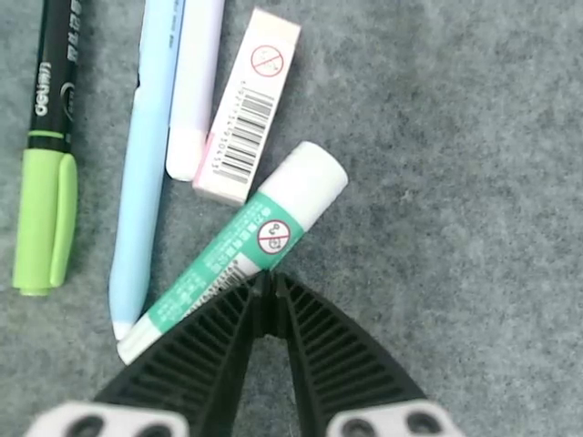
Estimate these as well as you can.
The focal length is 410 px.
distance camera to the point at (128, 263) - 121 mm
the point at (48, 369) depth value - 123 mm
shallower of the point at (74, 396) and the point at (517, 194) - the point at (74, 396)
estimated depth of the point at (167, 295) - 121 mm
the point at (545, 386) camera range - 149 mm
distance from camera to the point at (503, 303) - 148 mm
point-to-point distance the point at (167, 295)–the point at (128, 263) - 15 mm
